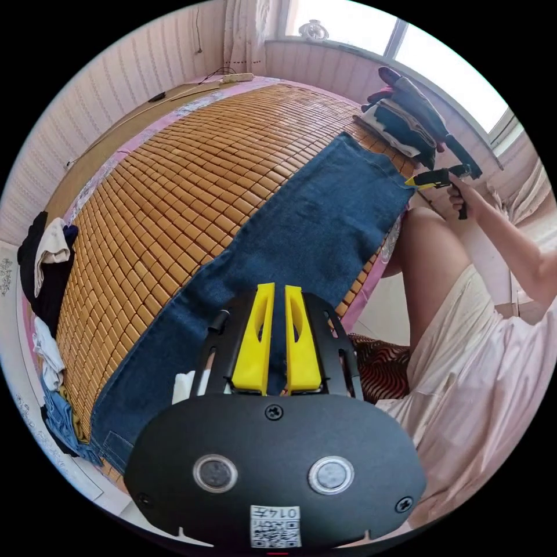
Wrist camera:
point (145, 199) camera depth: 317 millimetres
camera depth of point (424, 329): 277 millimetres
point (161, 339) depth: 244 millimetres
